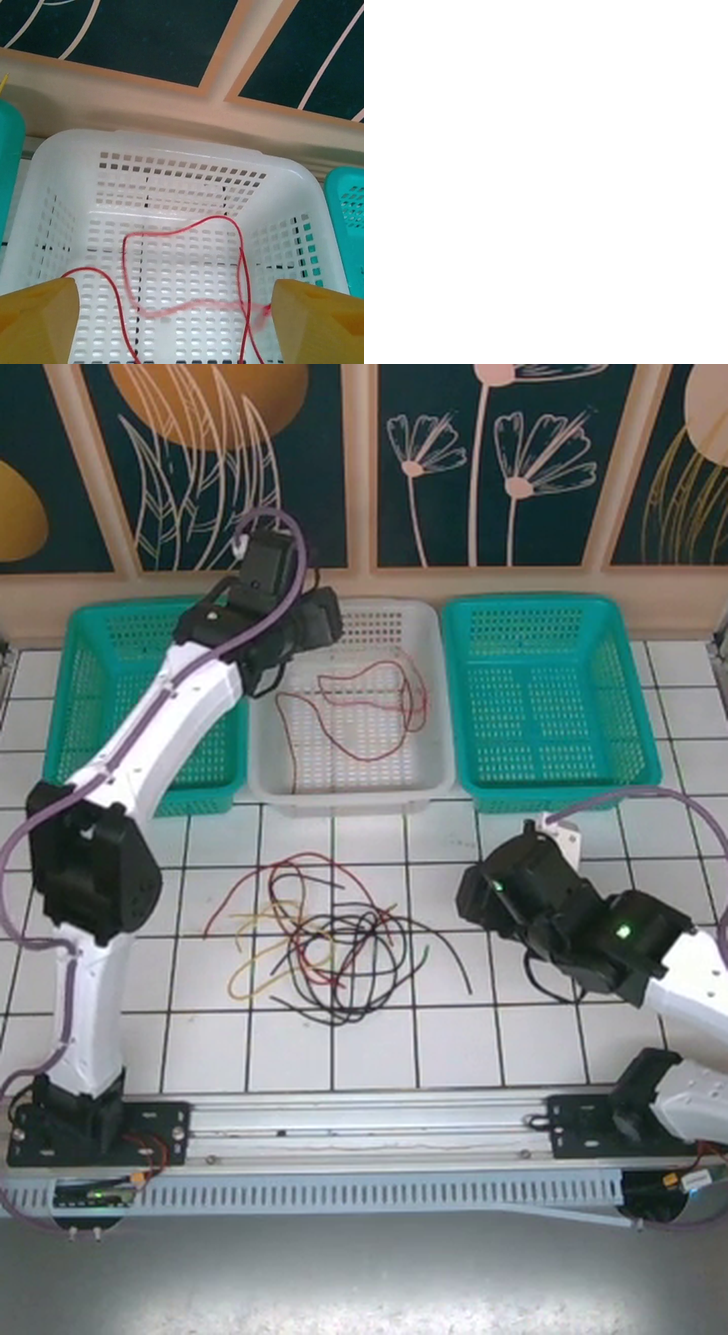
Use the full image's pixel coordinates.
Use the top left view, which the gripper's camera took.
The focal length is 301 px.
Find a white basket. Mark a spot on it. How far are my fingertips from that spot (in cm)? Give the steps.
Where the fingertips would meet: at (174, 293), depth ≈ 9.4 cm
White basket: at (157, 145), depth ≈ 26.9 cm
Forward = object depth - fingertip depth = 26.9 - 9.4 = 17.5 cm
Right of the fingertips ≈ -1.3 cm
Down from the fingertips ≈ -6.9 cm
Total distance = √(forward² + right² + down²) = √(17.5² + (-1.3)² + (-6.9)²) = 18.9 cm
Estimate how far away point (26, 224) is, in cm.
21.2
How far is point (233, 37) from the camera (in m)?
0.247
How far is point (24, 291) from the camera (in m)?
0.080
